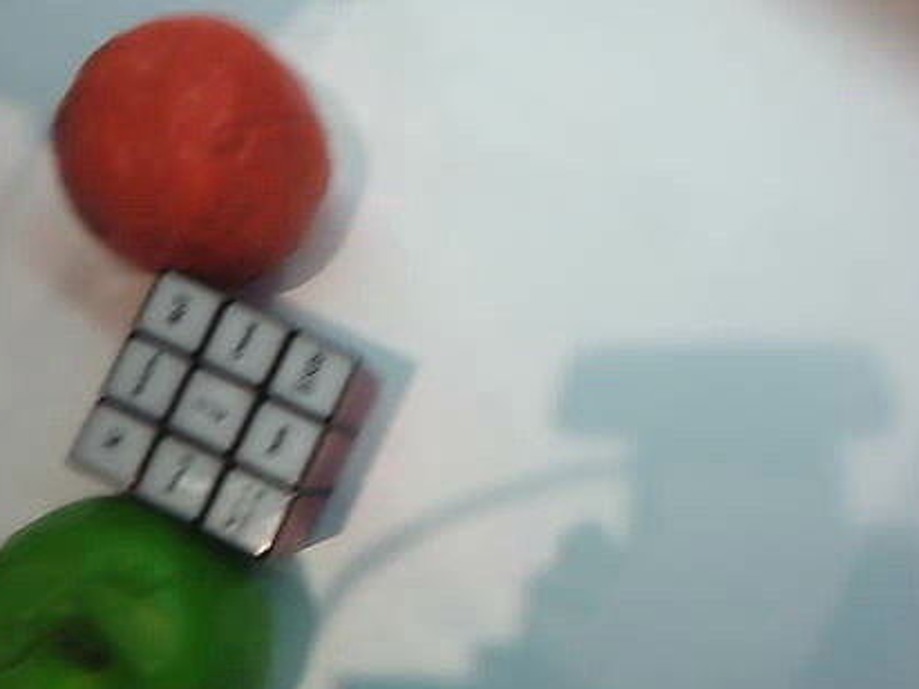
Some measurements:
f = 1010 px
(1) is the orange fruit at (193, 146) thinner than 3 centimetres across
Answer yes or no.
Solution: No.
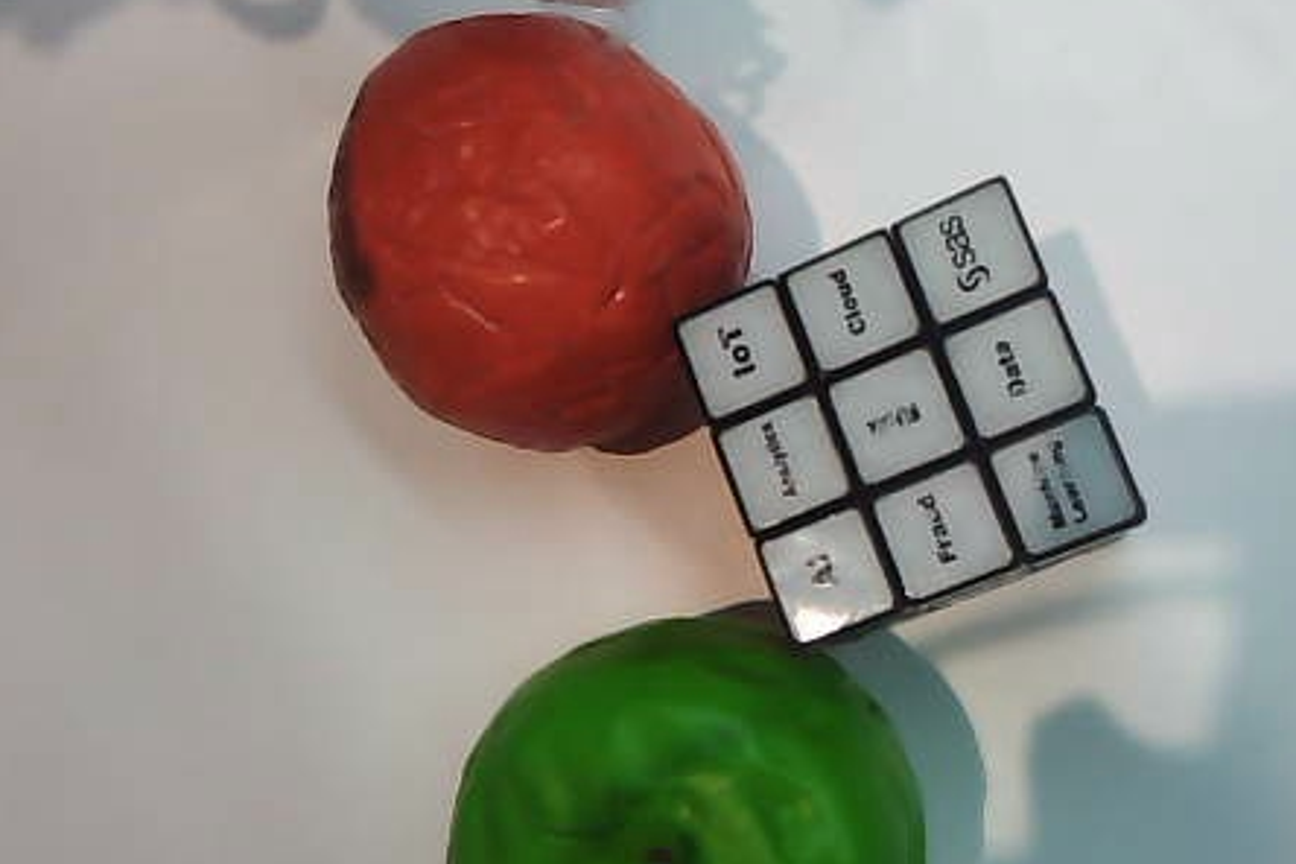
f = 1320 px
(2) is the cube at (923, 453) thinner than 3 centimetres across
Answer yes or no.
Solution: No.
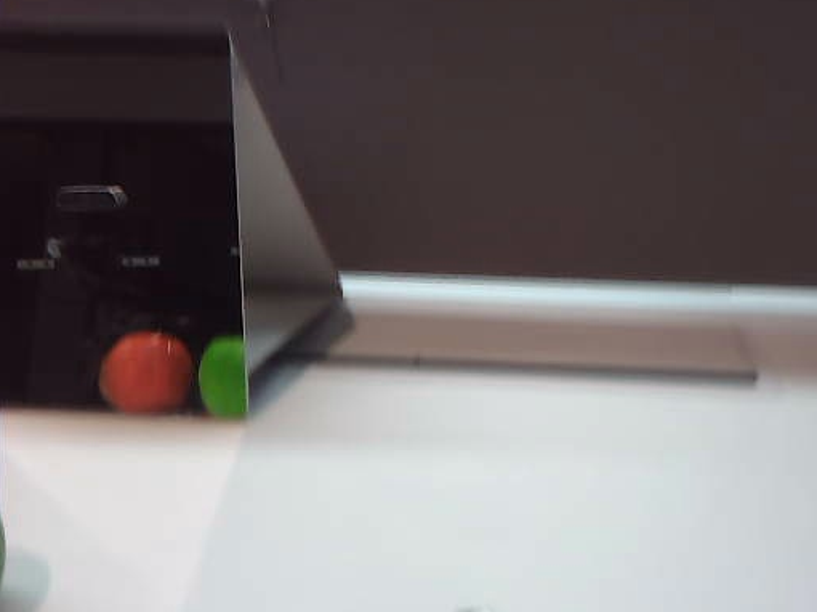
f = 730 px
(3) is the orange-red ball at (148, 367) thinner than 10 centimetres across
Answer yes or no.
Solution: Yes.
